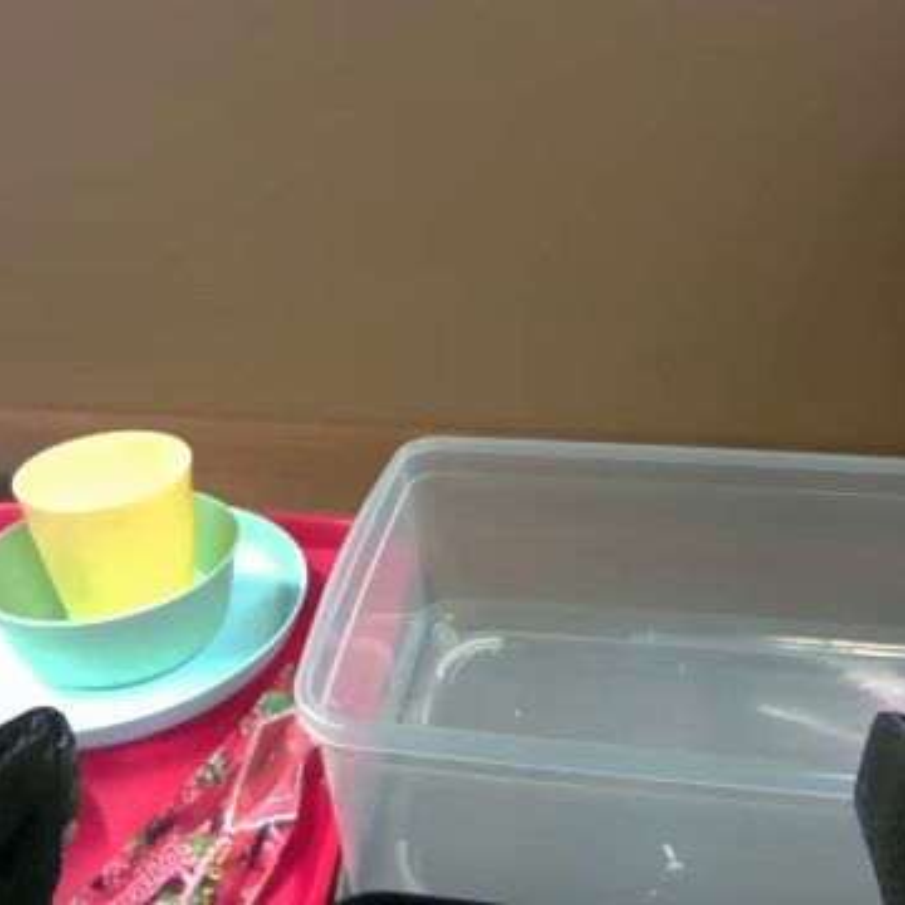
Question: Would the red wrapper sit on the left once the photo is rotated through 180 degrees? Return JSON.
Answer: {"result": "no"}

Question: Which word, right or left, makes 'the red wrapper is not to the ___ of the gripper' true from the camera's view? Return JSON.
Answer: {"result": "right"}

